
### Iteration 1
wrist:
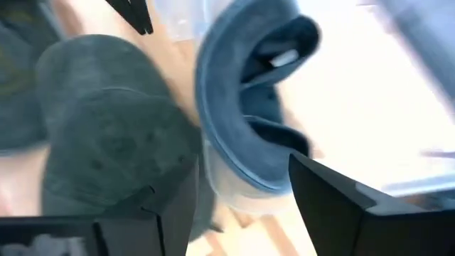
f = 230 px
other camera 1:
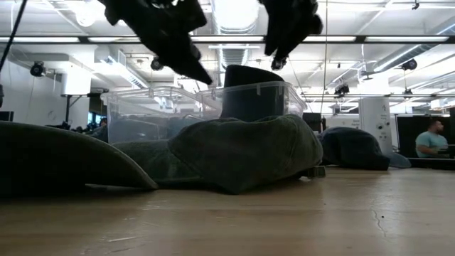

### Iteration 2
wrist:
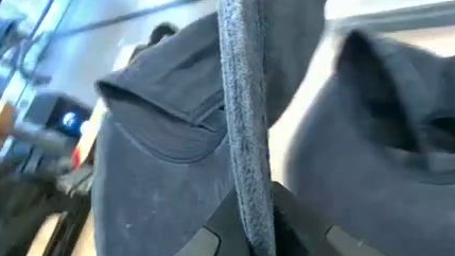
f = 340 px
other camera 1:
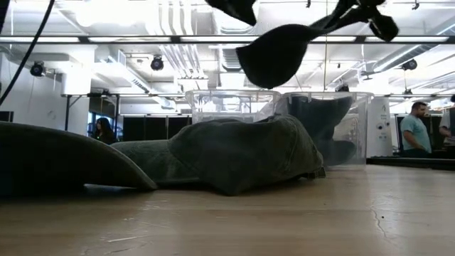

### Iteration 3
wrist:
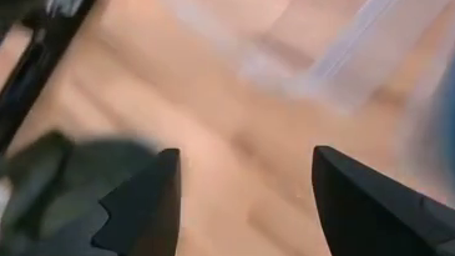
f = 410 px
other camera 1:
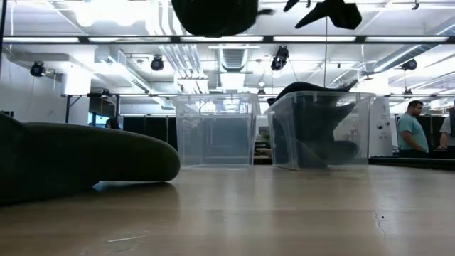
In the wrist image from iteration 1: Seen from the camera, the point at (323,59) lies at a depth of 0.33 meters.
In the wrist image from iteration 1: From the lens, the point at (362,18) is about 0.35 meters away.
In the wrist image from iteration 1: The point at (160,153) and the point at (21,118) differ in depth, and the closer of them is the point at (160,153).
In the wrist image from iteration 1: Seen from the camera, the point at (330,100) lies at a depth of 0.32 meters.
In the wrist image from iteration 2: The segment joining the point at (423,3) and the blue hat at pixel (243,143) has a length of 0.43 meters.
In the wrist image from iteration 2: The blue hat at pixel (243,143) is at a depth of 0.08 meters.
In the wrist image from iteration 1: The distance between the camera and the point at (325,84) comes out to 0.33 meters.
